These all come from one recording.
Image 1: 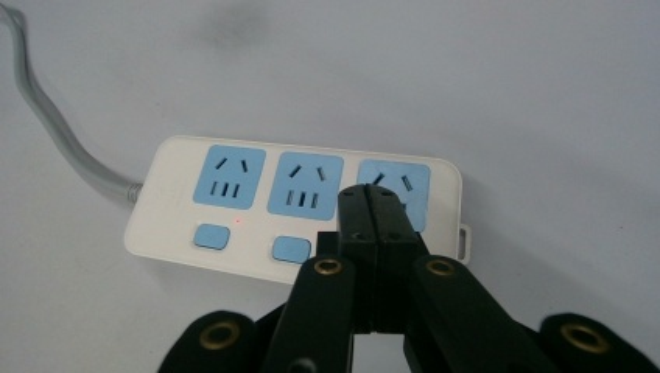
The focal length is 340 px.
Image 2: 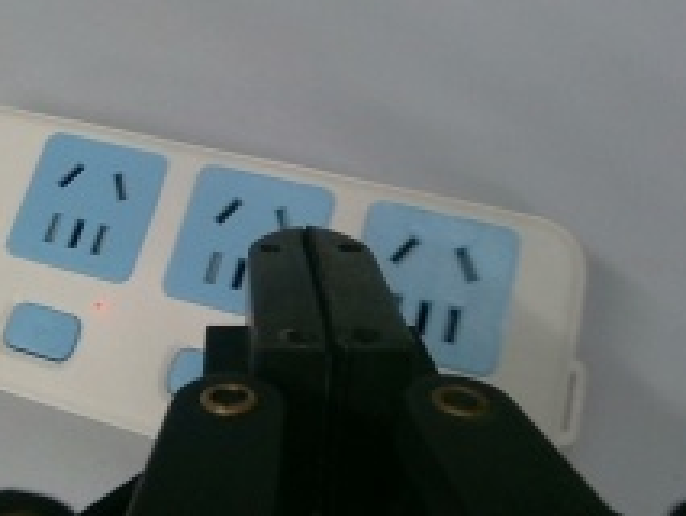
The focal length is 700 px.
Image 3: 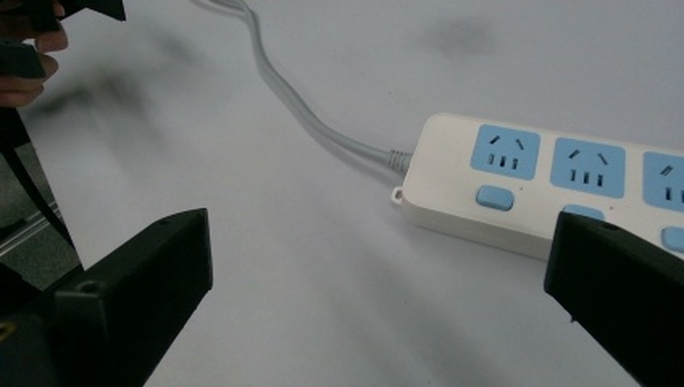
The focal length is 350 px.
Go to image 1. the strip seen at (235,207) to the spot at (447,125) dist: 5.0 inches.
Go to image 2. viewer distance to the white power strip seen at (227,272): 6.3 inches.
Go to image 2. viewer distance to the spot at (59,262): 6.3 inches.
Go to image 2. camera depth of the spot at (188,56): 8.2 inches.
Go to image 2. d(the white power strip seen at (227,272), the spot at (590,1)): 5.3 inches.
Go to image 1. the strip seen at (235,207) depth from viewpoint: 6.7 inches.
